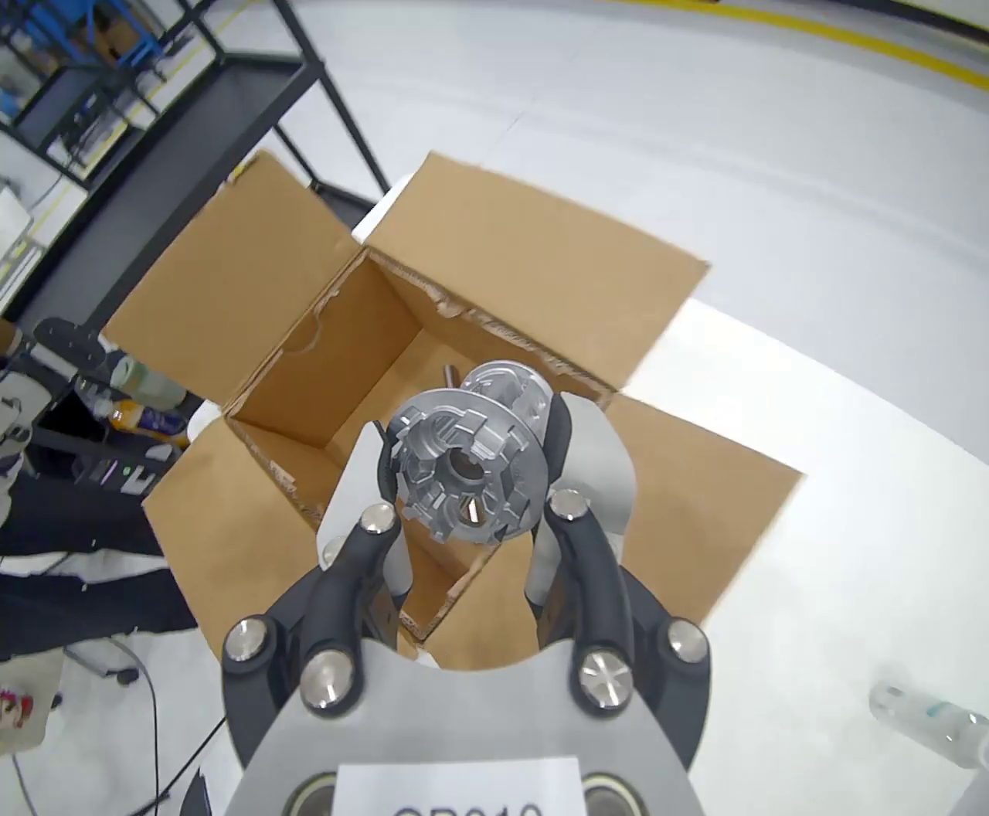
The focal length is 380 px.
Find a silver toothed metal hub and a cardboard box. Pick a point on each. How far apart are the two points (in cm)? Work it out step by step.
Silver toothed metal hub: at (472, 497), depth: about 11.1 cm
Cardboard box: at (310, 332), depth: about 40.0 cm
Gap across the image: about 21.1 cm
Depth gap = 40.0 - 11.1 = 28.9 cm
Distance = sqrt(gap across the image^2 + depth gap^2) = sqrt(21.1^2 + 28.9^2) = 35.8 cm
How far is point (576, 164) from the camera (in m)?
1.349
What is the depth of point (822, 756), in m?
0.287
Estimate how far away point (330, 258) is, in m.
0.384
